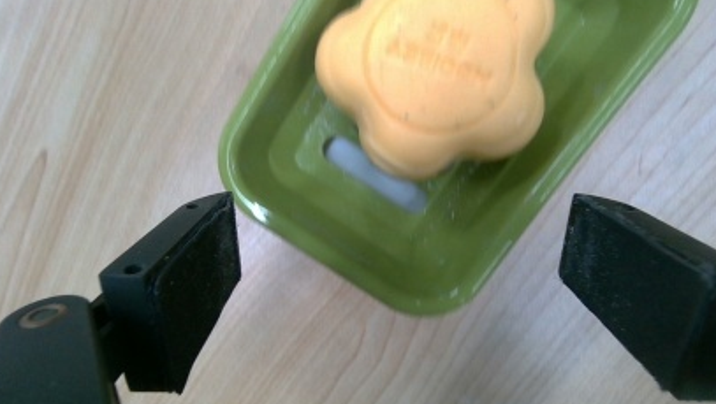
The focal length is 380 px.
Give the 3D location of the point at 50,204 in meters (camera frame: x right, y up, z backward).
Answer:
(-0.134, -0.001, -0.165)

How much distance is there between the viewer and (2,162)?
0.164m

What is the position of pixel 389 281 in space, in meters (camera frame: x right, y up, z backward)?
(0.010, -0.025, -0.120)

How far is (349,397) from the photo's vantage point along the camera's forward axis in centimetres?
16.7

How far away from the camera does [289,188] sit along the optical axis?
0.132 m

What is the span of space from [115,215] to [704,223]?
0.234 metres

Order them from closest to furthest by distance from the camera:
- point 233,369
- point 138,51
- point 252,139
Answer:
point 252,139 → point 138,51 → point 233,369

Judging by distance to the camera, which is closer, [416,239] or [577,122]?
[577,122]

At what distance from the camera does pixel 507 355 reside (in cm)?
15.6

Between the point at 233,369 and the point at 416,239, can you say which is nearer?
the point at 416,239

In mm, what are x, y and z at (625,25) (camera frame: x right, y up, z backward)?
(77, 51, -109)

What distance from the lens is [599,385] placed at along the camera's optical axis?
155 millimetres

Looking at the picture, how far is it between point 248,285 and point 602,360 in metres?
0.149

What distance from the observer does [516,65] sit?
0.314ft

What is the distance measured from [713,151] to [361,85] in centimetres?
13.3

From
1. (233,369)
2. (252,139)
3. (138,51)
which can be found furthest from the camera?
(233,369)

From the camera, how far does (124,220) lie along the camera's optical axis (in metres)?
0.163

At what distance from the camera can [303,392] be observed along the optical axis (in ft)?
0.554

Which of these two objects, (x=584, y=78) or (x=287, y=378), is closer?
(x=584, y=78)

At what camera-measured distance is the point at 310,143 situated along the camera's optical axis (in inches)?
5.36

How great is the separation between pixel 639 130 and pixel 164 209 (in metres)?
0.187

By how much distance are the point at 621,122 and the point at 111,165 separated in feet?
0.657

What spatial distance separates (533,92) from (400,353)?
0.379ft
